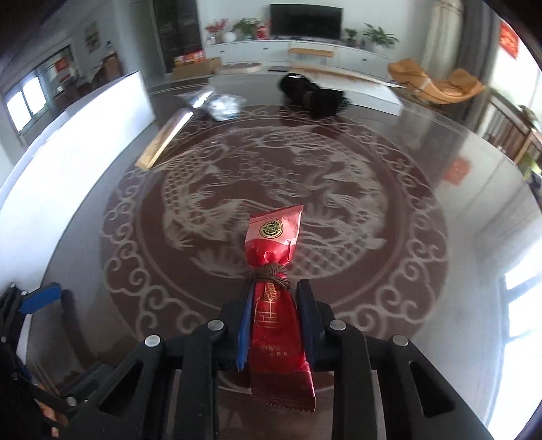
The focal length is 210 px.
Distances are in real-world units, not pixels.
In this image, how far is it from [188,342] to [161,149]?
21.7 cm

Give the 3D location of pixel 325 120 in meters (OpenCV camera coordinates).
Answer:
(0.067, -0.148, 0.241)

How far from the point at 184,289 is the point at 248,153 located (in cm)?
14.4

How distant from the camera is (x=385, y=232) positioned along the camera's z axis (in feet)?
0.487

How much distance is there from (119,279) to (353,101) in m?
0.386

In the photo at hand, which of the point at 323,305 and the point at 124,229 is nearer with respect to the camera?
the point at 323,305

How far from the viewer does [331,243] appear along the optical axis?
14.5cm

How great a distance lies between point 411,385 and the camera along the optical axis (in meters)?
0.042

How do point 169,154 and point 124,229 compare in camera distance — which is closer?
point 124,229

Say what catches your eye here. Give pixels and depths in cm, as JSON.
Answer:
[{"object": "red packet", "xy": [276, 257], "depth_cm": 11.4}]

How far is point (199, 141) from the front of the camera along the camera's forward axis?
0.221 m

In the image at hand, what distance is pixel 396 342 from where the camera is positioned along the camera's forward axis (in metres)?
0.062

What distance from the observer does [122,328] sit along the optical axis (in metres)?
0.110

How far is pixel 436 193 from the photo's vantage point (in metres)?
0.173

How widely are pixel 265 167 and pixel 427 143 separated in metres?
0.250

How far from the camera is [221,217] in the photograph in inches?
6.25

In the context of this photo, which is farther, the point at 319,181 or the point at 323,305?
the point at 319,181

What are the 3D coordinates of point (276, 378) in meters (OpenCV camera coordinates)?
(0.001, 0.068, 0.081)
